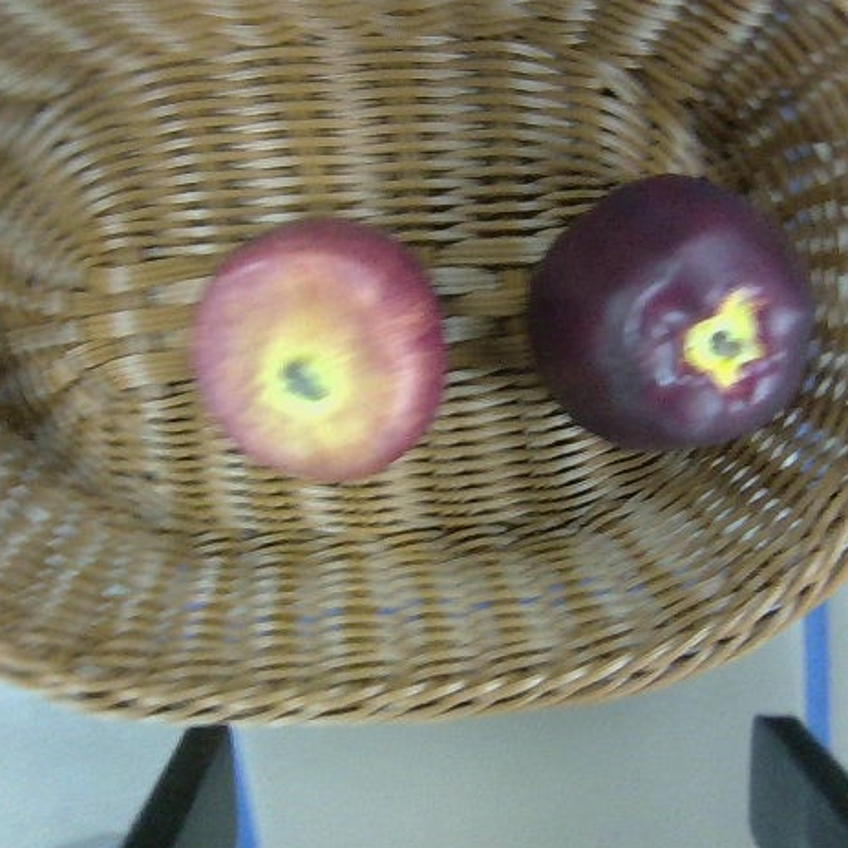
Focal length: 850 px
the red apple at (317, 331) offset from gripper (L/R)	Left by 40 mm
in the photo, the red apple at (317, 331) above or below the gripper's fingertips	Above
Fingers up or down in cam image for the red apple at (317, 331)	Up
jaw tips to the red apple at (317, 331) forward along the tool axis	70 mm
